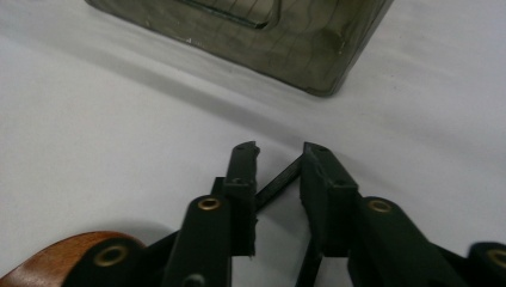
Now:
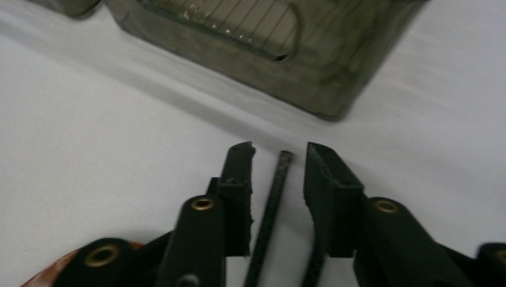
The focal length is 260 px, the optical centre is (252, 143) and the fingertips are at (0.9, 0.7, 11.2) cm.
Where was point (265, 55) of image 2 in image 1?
[247, 25]
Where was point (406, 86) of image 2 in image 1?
[403, 55]
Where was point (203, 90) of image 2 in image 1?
[182, 68]
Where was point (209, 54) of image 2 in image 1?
[187, 28]
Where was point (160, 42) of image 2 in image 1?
[131, 17]
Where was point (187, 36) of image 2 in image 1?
[162, 8]
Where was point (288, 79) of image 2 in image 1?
[274, 52]
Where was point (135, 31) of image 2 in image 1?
[103, 5]
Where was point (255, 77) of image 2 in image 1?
[238, 51]
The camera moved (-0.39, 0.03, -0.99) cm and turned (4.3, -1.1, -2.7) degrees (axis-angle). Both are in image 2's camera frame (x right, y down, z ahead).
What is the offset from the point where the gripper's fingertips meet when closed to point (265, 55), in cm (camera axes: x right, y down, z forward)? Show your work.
Match in image 1: (247, 25)
Lens distortion: small
With the camera's turn undone = (247, 25) rotated by (-4.3, 1.1, 2.7) degrees = (257, 48)
Shift in x = 257 - 265 = -8 px, too small to triangulate
Depth ≈ 11.7 cm
Right of the camera = (x - centre x) * depth / focal length = (265 - 252) * 11.7 / 260 = 0.6 cm
Down from the camera = (y - centre y) * depth / focal length = (55 - 143) * 11.7 / 260 = -4.0 cm
From the fingertips = (right, down, depth) - fingertips = (0.6, -4.0, 11.7) - (0.9, 0.7, 11.2) = (-0.3, -4.7, 0.5) cm
Between the fingers? no
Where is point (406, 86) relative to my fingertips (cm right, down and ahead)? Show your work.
Match in image 1: (403, 55)
Lens distortion: small
With the camera's turn undone = (403, 55) rotated by (-4.3, 1.1, 2.7) degrees = (410, 83)
Shift in x = 410 - 406 = 4 px, too small to triangulate
Depth ≈ 14.8 cm
Right of the camera = (x - centre x) * depth / focal length = (406 - 252) * 14.8 / 260 = 8.8 cm
Down from the camera = (y - centre y) * depth / focal length = (86 - 143) * 14.8 / 260 = -3.2 cm
From the fingertips = (right, down, depth) - fingertips = (8.8, -3.2, 14.8) - (0.9, 0.7, 11.2) = (7.9, -3.9, 3.6) cm
Between the fingers? no
